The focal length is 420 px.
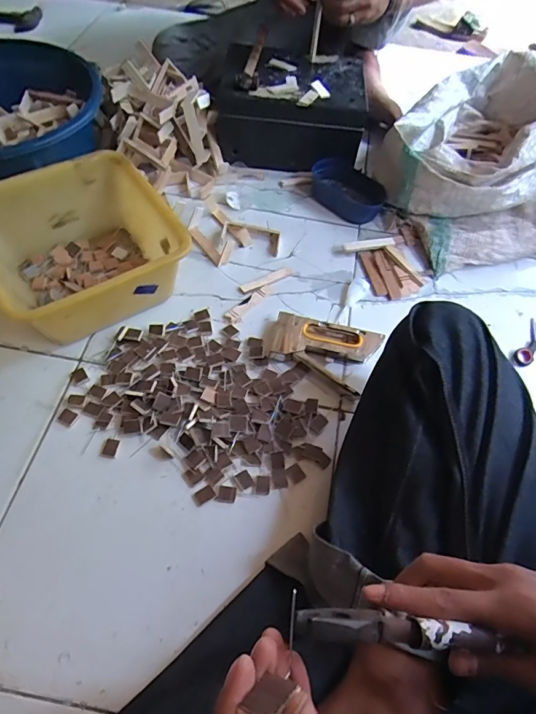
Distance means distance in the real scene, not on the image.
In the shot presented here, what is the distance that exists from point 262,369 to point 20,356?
0.359 meters

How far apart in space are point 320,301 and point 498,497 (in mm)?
421

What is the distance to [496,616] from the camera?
235 mm

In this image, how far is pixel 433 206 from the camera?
2.553 feet

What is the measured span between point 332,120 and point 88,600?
85.9cm

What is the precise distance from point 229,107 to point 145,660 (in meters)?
0.882

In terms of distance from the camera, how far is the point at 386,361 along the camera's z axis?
47.9 cm

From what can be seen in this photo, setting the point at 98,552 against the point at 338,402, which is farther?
the point at 338,402

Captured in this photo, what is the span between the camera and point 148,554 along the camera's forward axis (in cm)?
48.7

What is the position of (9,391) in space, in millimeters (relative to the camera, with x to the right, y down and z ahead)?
(-364, 50, 584)

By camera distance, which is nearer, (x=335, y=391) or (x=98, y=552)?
(x=98, y=552)

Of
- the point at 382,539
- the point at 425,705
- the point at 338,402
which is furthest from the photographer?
the point at 338,402

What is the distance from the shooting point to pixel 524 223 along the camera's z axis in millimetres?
803

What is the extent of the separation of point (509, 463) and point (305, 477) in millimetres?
243

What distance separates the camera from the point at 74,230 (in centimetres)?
73.6

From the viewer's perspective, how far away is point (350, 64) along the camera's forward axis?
87.9cm

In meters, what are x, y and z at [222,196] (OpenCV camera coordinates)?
(-0.086, -0.304, 0.819)

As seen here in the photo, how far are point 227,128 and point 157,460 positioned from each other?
0.652 metres

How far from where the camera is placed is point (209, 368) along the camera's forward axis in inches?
24.55

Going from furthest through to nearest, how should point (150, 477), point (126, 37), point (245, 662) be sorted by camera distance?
point (126, 37) → point (150, 477) → point (245, 662)

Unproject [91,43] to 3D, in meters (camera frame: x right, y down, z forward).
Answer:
(-0.492, -0.867, 1.228)

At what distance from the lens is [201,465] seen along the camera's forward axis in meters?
0.544

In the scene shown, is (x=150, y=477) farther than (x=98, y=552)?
Yes
